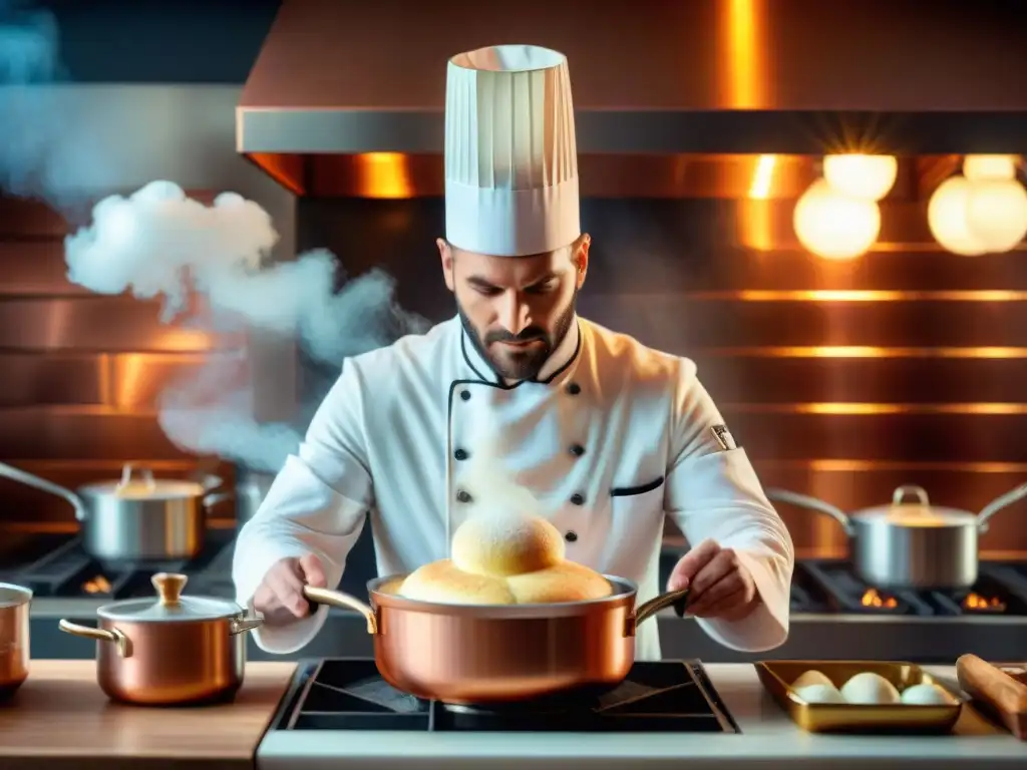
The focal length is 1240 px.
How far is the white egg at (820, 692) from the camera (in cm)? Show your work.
Edges: (796, 694), (841, 694)
True size ~ 5.6 cm
Size in the image = 841 - 796 = 45 px
Depth = focal length * true size / size in the image = 1240 * 5.6 / 45 = 154.3 cm
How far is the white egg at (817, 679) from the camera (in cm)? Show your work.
Edges: (792, 683), (833, 683)
True size ~ 5.4 cm
Size in the image = 833 - 792 = 41 px
Depth = focal length * true size / size in the image = 1240 * 5.4 / 41 = 163.3 cm
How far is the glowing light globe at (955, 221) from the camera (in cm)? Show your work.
Edges: (948, 178), (970, 256)
True size ~ 22.7 cm
Size in the image = sqrt((970 - 948)**2 + (256 - 178)**2) = 81 px
Depth = focal length * true size / size in the image = 1240 * 22.7 / 81 = 347.5 cm
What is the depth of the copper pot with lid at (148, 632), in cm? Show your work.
Edges: (58, 621), (262, 621)
True size ~ 25.7 cm
Size in the image = 262 - 58 = 204 px
Depth = focal length * true size / size in the image = 1240 * 25.7 / 204 = 156.2 cm
